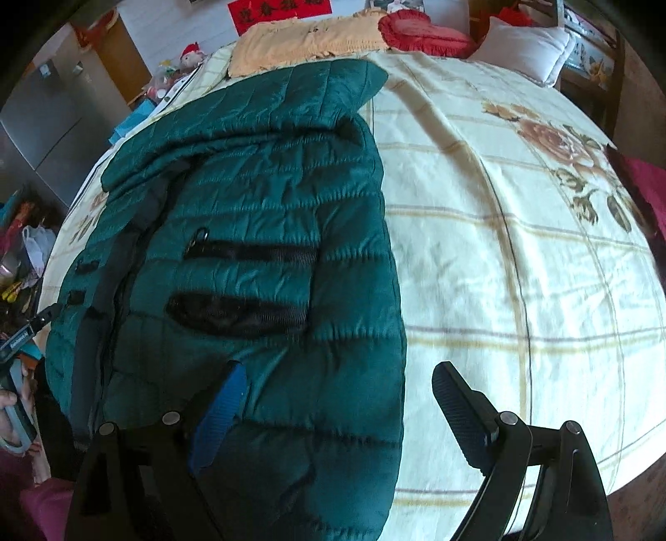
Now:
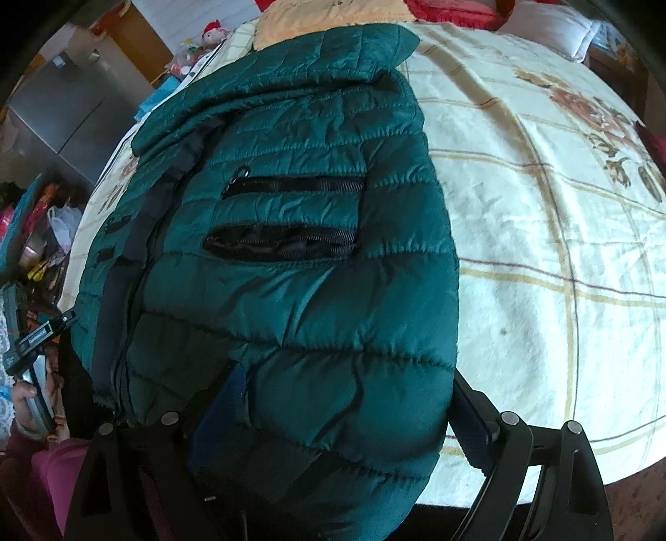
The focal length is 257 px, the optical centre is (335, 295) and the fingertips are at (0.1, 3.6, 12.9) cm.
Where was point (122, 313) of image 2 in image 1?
[95, 365]
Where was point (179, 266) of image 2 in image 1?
[145, 329]
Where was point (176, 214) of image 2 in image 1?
[141, 270]
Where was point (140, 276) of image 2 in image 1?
[110, 333]
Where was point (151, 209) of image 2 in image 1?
[117, 260]
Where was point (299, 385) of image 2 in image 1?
[260, 456]
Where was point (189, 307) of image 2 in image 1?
[157, 373]
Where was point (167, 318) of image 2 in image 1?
[138, 380]
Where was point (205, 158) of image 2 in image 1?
[168, 209]
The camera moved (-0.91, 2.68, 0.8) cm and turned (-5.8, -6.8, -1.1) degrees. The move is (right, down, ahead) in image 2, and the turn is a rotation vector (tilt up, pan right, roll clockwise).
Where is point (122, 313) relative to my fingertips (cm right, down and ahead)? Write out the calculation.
In image 1: (95, 365)
Lens distortion: too large to triangulate
Estimated depth: about 15.9 cm
Right of the camera: about -17.8 cm
Down from the camera: about 1.5 cm
Offset = (right, down, depth) - fingertips = (-17.8, 1.5, 15.9) - (0.1, 3.6, 12.9) = (-17.9, -2.1, 3.0) cm
If I closed now, would that point be between the fingertips? no
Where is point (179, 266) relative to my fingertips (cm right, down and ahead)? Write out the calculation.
In image 1: (145, 329)
Lens distortion: too large to triangulate
Estimated depth: about 15.4 cm
Right of the camera: about -10.8 cm
Down from the camera: about -2.0 cm
Offset = (right, down, depth) - fingertips = (-10.8, -2.0, 15.4) - (0.1, 3.6, 12.9) = (-10.9, -5.6, 2.5) cm
If I closed now, would that point be between the fingertips? no
